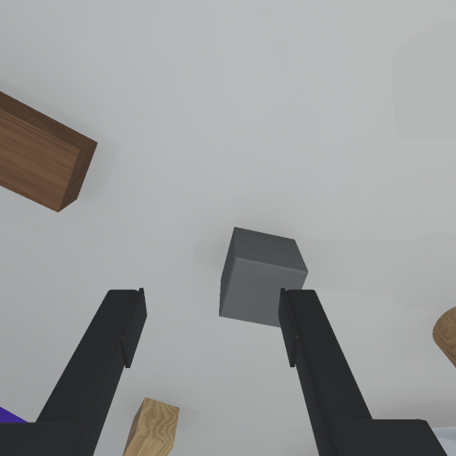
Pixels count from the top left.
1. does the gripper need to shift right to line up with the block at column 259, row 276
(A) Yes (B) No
(A)
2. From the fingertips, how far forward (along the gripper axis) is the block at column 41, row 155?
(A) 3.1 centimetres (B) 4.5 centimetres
(A)
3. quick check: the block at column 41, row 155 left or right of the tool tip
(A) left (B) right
(A)
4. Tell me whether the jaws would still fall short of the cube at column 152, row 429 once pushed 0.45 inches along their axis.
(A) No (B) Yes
(B)
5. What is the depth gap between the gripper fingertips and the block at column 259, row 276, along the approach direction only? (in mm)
13 millimetres
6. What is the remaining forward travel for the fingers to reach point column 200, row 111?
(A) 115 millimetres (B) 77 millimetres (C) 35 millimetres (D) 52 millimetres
(D)
